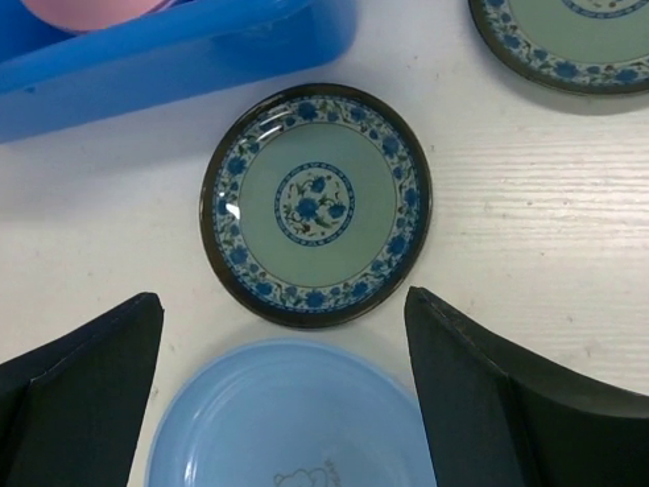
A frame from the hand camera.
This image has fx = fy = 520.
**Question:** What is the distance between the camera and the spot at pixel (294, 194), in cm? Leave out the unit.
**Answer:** 33.4

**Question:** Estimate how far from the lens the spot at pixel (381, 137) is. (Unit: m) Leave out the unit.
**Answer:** 0.316

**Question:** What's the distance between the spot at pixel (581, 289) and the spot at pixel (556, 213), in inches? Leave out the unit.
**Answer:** 1.7

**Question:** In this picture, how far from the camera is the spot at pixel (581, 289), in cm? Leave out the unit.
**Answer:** 28.0

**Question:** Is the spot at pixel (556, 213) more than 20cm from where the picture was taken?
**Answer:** yes

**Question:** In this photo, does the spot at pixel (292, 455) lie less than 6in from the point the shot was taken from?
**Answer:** no

